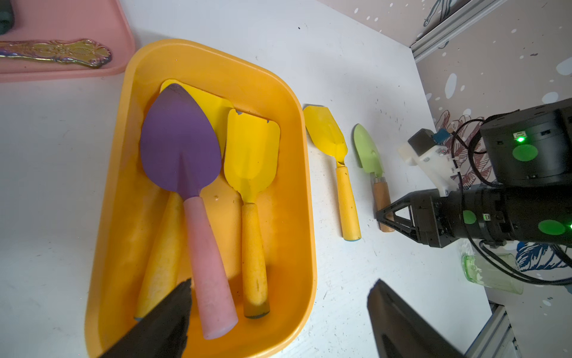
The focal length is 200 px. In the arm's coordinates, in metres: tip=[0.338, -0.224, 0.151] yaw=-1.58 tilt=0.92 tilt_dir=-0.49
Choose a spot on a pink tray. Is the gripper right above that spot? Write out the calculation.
Pink tray: at (46, 19)
Going straight down, the gripper lands at: (228, 270)
Offset right in the image ≈ -0.171 m
Offset up in the image ≈ 0.201 m
Image right, in the arm's axes = (cos(yaw), sin(yaw)) = (cos(-1.58), sin(-1.58)) = (-0.009, -1.000)
Image up, in the arm's axes = (-sin(yaw), cos(yaw)) = (1.000, -0.009)
Move = offset right × image right + offset up × image up = -0.171 × (-0.009, -1.000) + 0.201 × (1.000, -0.009) = (0.203, 0.169) m
Goal = tip + move = (0.338, -0.224) + (0.203, 0.169) = (0.541, -0.055) m
Length of the move = √(0.203² + 0.169²) = 0.264 m
Lined up (within 0.02 m)? 0.264 ≥ 0.02, so no
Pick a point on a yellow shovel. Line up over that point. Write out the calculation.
Yellow shovel: at (253, 134)
Going straight down, the gripper lands at: (228, 270)
Offset right in the image ≈ 0.026 m
Offset up in the image ≈ 0.134 m
Image right, in the arm's axes = (cos(yaw), sin(yaw)) = (cos(-1.58), sin(-1.58)) = (-0.009, -1.000)
Image up, in the arm's axes = (-sin(yaw), cos(yaw)) = (1.000, -0.009)
Move = offset right × image right + offset up × image up = 0.026 × (-0.009, -1.000) + 0.134 × (1.000, -0.009) = (0.134, -0.027) m
Goal = tip + move = (0.338, -0.224) + (0.134, -0.027) = (0.472, -0.251) m
Length of the move = √(0.134² + (-0.027)²) = 0.137 m
Lined up before the move (within 0.02 m)? 0.137 ≥ 0.02, so no
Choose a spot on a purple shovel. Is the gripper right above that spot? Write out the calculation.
Purple shovel: at (181, 159)
Going straight down, the gripper lands at: (228, 270)
Offset right in the image ≈ -0.045 m
Offset up in the image ≈ 0.093 m
Image right, in the arm's axes = (cos(yaw), sin(yaw)) = (cos(-1.58), sin(-1.58)) = (-0.009, -1.000)
Image up, in the arm's axes = (-sin(yaw), cos(yaw)) = (1.000, -0.009)
Move = offset right × image right + offset up × image up = -0.045 × (-0.009, -1.000) + 0.093 × (1.000, -0.009) = (0.093, 0.044) m
Goal = tip + move = (0.338, -0.224) + (0.093, 0.044) = (0.431, -0.180) m
Length of the move = √(0.093² + 0.044²) = 0.103 m
Lined up (within 0.02 m)? 0.103 ≥ 0.02, so no
